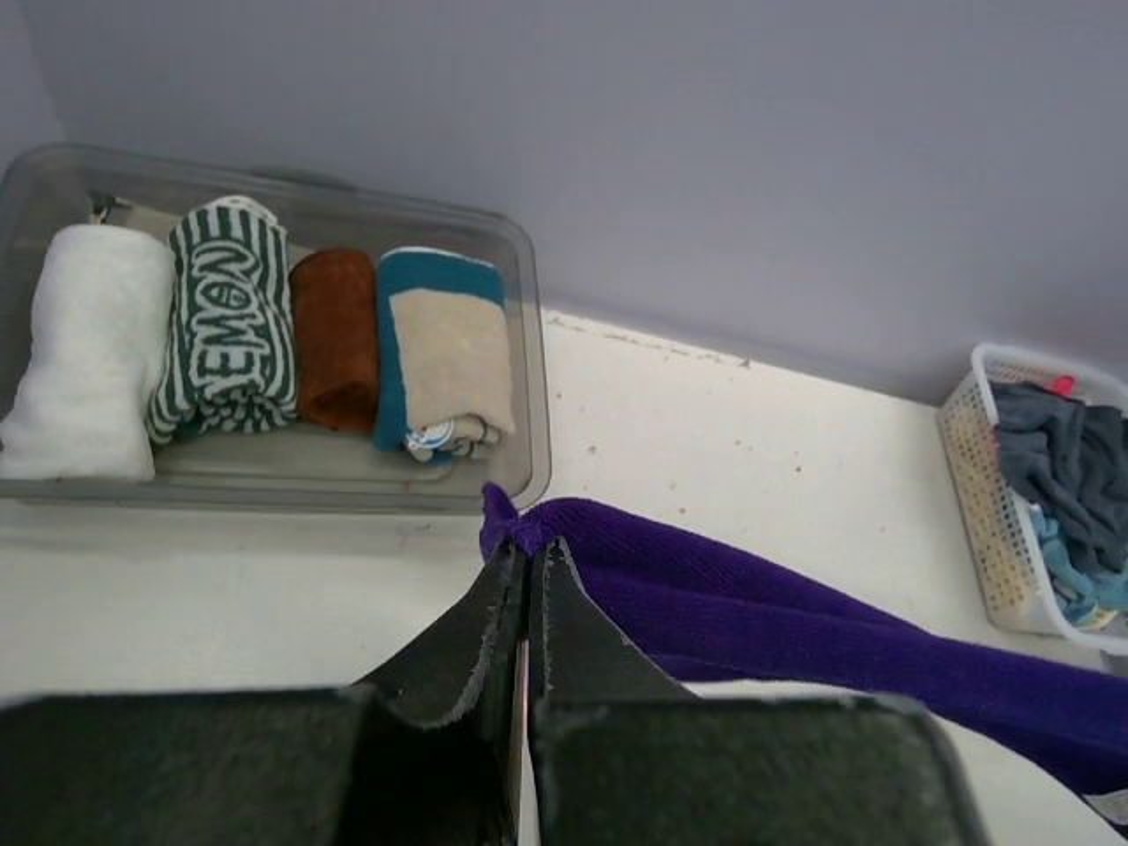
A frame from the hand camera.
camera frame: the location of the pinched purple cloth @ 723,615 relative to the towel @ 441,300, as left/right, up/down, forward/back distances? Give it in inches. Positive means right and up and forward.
[6.0, -6.2, -17.4]
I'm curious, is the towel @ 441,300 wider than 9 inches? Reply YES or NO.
NO.
